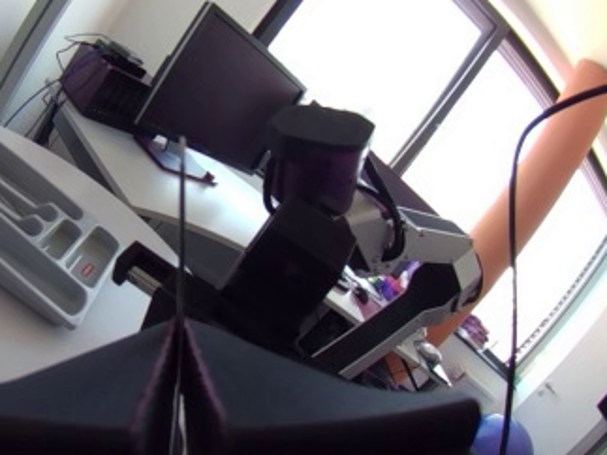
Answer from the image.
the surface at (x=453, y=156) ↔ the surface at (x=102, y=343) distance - 259.1 cm.
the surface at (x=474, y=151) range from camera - 271.1 cm.
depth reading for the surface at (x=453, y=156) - 269.6 cm.
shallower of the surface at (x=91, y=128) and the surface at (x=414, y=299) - The surface at (x=414, y=299).
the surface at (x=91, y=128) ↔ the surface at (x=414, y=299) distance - 114.1 cm.
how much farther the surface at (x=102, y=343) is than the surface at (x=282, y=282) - 32.3 cm.
